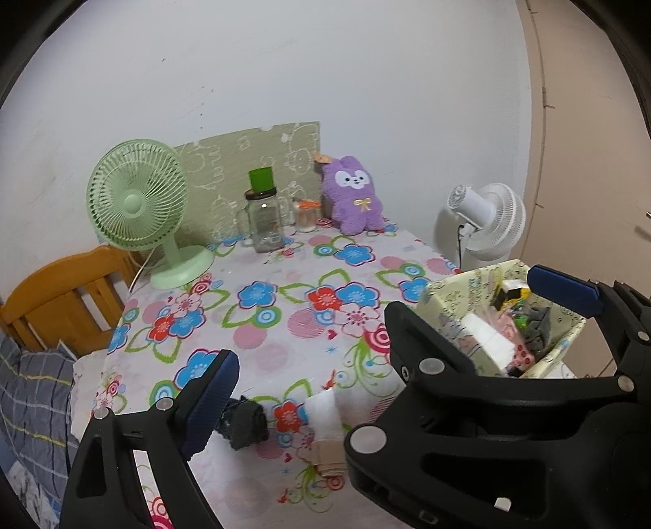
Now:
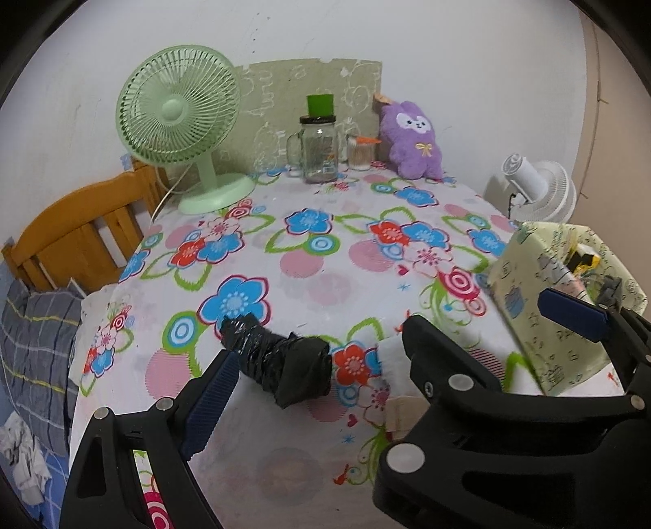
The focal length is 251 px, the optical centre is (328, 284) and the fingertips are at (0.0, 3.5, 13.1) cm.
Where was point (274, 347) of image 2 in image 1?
[226, 408]
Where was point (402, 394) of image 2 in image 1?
[321, 438]
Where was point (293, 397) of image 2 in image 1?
[242, 442]
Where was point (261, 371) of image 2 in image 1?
[220, 425]
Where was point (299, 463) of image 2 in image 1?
[252, 488]
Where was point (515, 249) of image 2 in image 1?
[422, 308]
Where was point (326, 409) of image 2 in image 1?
[269, 450]
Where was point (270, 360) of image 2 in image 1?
[226, 417]
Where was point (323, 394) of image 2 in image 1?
[263, 440]
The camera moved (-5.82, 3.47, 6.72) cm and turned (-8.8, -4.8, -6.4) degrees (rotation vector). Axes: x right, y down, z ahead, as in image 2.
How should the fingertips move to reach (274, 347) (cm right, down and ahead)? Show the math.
In image 1: (226, 408)
Lens distortion: too large to triangulate
Estimated depth ~ 18.5 cm
Right of the camera ~ -4.1 cm
Down from the camera ~ 4.8 cm
From the fingertips = (right, down, depth) - fingertips = (-4.1, 4.8, 18.5) - (0.0, 3.5, 13.1) = (-4.1, 1.3, 5.4) cm
If I closed now, would that point be between the fingertips? no
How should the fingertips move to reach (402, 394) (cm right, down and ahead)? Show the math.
In image 1: (321, 438)
Lens distortion: too large to triangulate
Estimated depth ~ 17.0 cm
Right of the camera ~ 5.6 cm
Down from the camera ~ 8.3 cm
From the fingertips = (right, down, depth) - fingertips = (5.6, 8.3, 17.0) - (0.0, 3.5, 13.1) = (5.6, 4.8, 3.9) cm
If I closed now, would that point be between the fingertips? no
